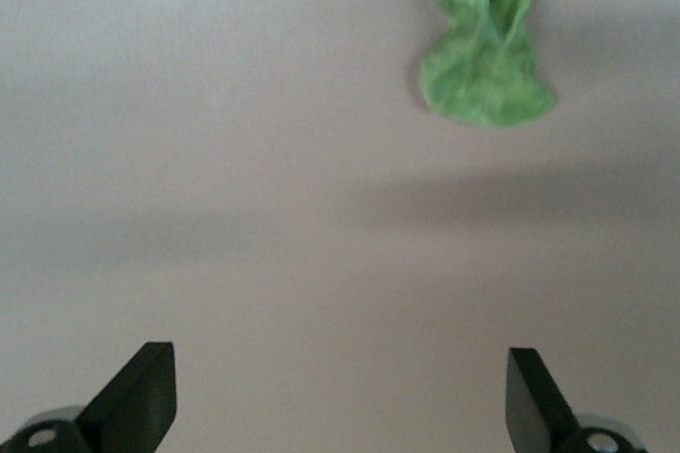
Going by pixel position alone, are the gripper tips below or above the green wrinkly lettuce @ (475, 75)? Below
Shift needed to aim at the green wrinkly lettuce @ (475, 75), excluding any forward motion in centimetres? 6.3 cm to the right, then 9.6 cm up
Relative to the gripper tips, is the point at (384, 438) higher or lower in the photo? Lower
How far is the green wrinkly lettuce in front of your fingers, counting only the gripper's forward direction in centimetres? Approx. 14.8 cm
